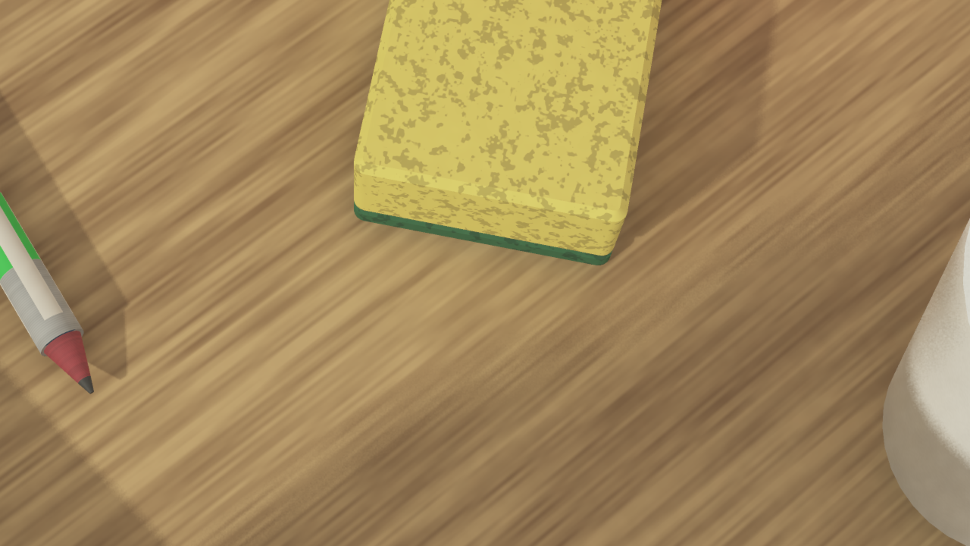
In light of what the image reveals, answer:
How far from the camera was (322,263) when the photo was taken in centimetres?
44.0

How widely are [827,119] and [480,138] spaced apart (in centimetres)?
9.9

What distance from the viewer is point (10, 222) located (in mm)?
428

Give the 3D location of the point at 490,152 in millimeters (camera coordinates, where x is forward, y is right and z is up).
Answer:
(418, 1, 28)

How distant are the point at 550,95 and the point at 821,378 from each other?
0.095 m

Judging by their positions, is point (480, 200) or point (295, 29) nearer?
point (480, 200)

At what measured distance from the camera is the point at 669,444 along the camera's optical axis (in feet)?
1.413

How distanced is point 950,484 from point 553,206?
0.350 feet

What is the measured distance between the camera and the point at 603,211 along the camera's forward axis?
415 millimetres

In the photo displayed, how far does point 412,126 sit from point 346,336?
0.176 feet

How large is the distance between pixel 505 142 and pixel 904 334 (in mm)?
110

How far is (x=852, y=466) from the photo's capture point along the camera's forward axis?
432 millimetres

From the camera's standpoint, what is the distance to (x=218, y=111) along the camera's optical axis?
45.1 centimetres

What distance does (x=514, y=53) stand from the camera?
42.7 cm

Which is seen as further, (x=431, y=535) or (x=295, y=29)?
(x=295, y=29)

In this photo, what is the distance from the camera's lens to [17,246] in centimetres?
42.5

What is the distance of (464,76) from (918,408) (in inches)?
5.01

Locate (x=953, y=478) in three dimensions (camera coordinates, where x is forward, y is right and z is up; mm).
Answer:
(388, 100, -44)

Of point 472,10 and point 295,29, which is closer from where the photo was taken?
point 472,10

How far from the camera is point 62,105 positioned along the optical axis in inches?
17.68

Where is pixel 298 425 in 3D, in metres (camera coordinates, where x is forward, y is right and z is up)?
(0.426, -0.044, -0.036)
